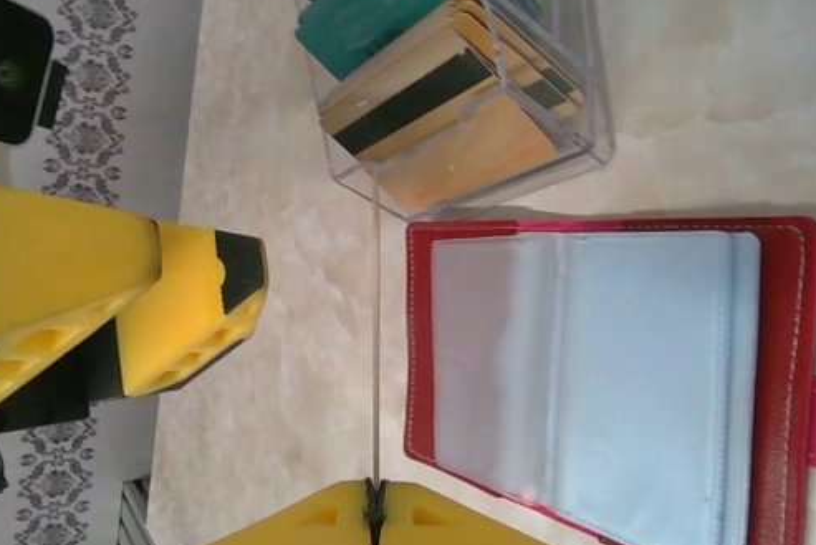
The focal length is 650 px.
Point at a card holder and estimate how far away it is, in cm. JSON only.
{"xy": [596, 393], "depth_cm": 20.6}
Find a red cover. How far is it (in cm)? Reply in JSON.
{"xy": [792, 241], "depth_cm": 16.5}
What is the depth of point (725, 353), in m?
0.171
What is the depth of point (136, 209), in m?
0.667
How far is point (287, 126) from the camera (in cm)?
41.9
